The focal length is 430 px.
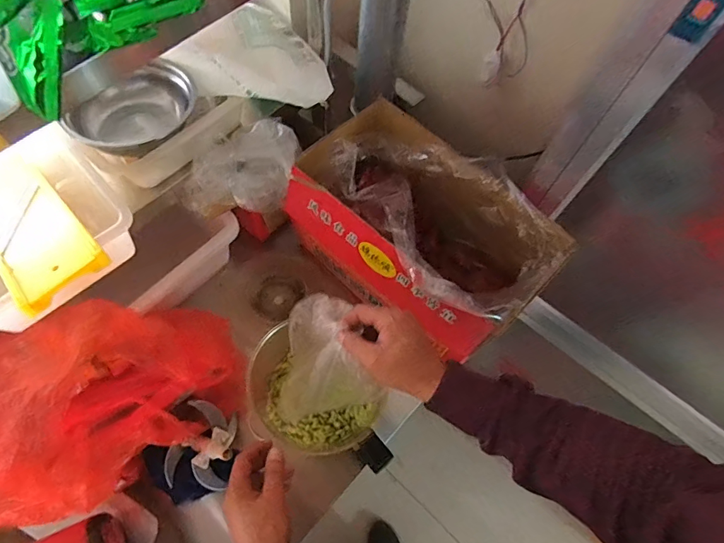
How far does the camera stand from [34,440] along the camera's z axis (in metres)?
0.463

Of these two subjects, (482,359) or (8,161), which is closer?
(8,161)

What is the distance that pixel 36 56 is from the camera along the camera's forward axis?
1.241ft

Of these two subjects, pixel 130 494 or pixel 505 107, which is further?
pixel 505 107

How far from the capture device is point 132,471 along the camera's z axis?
0.581 metres

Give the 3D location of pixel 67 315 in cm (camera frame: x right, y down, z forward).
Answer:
(-42.0, 6.3, 56.8)

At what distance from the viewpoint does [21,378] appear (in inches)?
20.57

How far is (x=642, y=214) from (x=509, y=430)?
36.7 cm

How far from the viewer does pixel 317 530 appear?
4.070ft

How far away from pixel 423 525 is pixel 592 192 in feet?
3.666

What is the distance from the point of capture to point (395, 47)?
0.712 meters

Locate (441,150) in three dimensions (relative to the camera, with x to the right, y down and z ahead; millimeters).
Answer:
(111, -173, 649)

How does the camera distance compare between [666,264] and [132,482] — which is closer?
[132,482]

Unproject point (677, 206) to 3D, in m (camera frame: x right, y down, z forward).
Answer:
(0.379, -0.077, 0.574)

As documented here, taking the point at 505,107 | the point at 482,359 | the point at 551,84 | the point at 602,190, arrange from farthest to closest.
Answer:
the point at 482,359
the point at 505,107
the point at 551,84
the point at 602,190

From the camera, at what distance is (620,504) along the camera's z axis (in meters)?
0.387

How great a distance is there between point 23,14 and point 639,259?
0.796 meters

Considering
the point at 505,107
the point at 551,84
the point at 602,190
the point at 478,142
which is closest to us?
the point at 602,190

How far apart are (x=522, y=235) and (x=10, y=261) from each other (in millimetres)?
662

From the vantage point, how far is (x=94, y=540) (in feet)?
1.566

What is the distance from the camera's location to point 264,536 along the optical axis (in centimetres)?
42.9

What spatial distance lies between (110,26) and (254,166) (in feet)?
0.953

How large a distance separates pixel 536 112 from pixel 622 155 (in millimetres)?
283
